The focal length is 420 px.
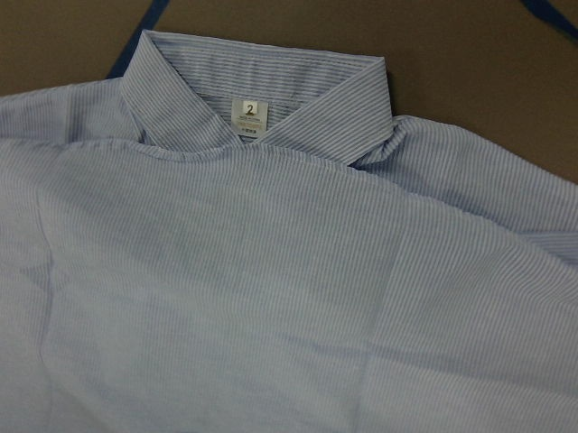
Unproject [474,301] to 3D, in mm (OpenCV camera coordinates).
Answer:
(116, 54, 262)

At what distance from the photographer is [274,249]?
27.8 centimetres

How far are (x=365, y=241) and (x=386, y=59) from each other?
115mm

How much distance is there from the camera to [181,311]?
0.997 ft

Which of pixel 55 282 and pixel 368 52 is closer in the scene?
pixel 368 52

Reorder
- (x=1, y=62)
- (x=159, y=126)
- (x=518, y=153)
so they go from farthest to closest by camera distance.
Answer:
(x=1, y=62) → (x=159, y=126) → (x=518, y=153)

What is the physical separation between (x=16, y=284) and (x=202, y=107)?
0.207m

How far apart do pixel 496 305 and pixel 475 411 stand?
0.072 metres

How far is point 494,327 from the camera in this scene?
10.34 inches

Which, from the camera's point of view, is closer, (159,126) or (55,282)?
(159,126)

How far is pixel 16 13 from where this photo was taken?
302mm

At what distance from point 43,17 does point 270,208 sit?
215 millimetres

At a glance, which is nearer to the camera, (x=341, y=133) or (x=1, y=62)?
(x=341, y=133)

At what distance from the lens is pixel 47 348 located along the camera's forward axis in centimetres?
33.7

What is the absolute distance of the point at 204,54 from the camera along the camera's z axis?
10.78 inches

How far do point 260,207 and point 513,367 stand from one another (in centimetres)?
19.1

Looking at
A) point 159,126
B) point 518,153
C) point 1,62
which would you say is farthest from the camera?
point 1,62

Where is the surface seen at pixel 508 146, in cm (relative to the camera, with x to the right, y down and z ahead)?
(13.5, -4.2, 25.8)

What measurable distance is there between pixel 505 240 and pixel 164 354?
24.9cm

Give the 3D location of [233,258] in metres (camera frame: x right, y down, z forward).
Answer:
(-0.039, 0.030, 0.286)

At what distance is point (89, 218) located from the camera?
299mm

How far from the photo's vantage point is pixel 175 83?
277 mm

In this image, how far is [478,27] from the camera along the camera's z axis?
9.79 inches
